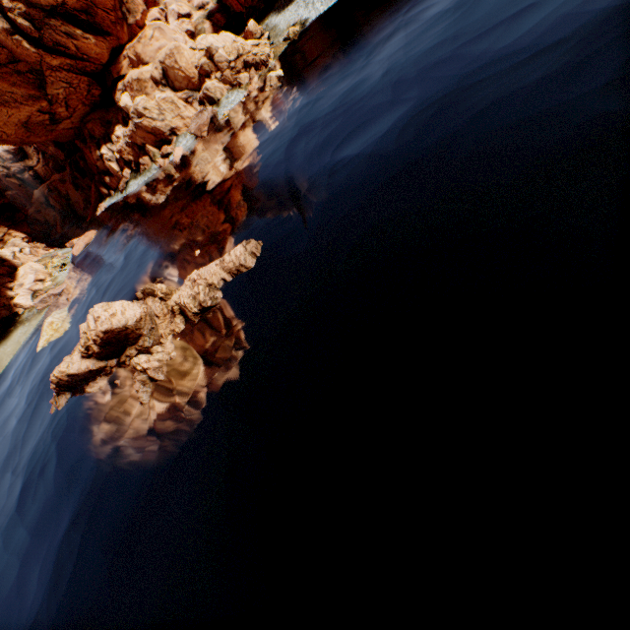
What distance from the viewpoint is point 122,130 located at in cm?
4903

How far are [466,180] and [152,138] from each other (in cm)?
4808

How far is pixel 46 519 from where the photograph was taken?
1423 cm

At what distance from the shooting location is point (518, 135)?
1063 cm

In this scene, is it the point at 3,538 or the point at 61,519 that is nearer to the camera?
the point at 61,519

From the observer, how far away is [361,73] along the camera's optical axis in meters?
21.3

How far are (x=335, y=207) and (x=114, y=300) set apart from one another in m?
20.4

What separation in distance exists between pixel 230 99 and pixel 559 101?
40.5 meters

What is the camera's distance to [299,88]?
90.1ft

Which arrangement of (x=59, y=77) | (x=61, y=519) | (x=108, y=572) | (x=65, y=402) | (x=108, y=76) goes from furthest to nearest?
(x=108, y=76) → (x=59, y=77) → (x=65, y=402) → (x=61, y=519) → (x=108, y=572)

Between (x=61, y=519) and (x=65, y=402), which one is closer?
(x=61, y=519)

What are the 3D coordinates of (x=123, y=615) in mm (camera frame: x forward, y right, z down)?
(9359, -5689, 8935)

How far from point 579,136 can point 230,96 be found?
1679 inches

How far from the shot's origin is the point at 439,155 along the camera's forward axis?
486 inches

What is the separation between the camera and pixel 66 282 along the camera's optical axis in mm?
39406

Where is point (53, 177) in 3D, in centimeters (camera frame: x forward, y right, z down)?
(6850, -5683, -2986)

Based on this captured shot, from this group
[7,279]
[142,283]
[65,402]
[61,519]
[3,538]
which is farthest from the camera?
[7,279]

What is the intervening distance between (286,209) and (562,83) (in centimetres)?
1199

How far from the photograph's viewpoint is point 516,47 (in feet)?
43.4

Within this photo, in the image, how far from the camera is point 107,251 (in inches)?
1401

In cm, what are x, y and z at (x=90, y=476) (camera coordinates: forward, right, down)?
(1409, -1006, 725)

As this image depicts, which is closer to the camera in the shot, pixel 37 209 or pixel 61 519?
pixel 61 519

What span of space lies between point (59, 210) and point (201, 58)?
55085mm
